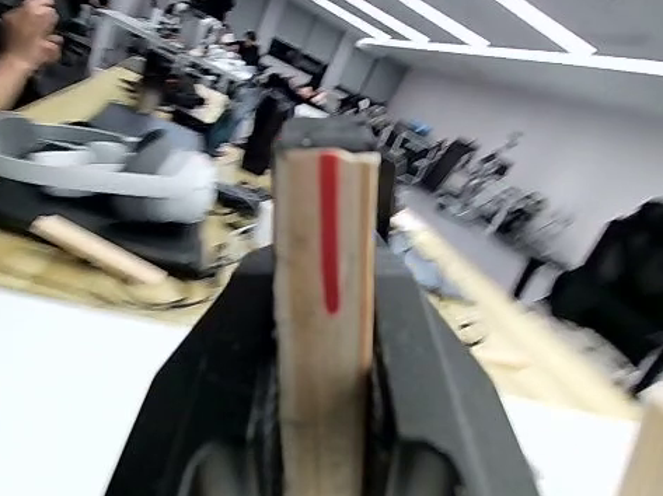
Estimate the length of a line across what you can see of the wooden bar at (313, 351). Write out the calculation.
Real size ≈ 1.3 cm
Edges: (276, 350), (371, 354)
Apparent size = √((371 − 276)² + (354 − 350)²) = 95 px
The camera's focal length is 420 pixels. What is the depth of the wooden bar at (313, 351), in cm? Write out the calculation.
Distance from the camera = focal length × real size ÷ apparent size = 420 × 1.3 ÷ 95 = 5.7 cm
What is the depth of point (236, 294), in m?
0.07
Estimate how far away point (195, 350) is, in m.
0.06
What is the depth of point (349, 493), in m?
0.07
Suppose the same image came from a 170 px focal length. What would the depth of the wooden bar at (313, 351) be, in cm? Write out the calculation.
Distance from the camera = focal length × real size ÷ apparent size = 170 × 1.3 ÷ 95 = 2.3 cm
